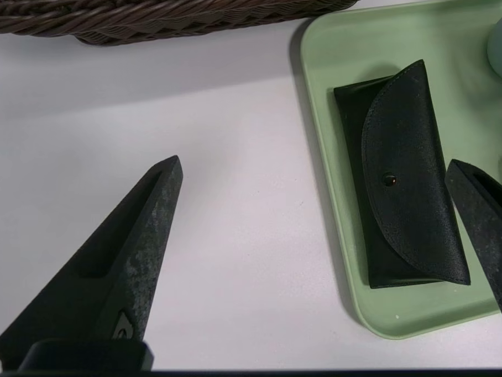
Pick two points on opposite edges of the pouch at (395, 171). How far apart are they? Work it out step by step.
Actual size ~ 16.0 cm
Edges: (376, 79), (420, 283)
Size in pixels = sqrt((420 - 376)**2 + (283 - 79)**2) = 209 px
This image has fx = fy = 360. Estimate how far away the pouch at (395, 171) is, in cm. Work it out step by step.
Depth = focal length * actual size / size in pixels = 360 * 16.0 / 209 = 27.6 cm
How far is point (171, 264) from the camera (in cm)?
27.2
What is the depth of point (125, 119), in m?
0.281
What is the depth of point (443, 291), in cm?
29.1
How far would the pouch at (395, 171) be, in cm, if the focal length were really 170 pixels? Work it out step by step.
Depth = focal length * actual size / size in pixels = 170 * 16.0 / 209 = 13.0 cm
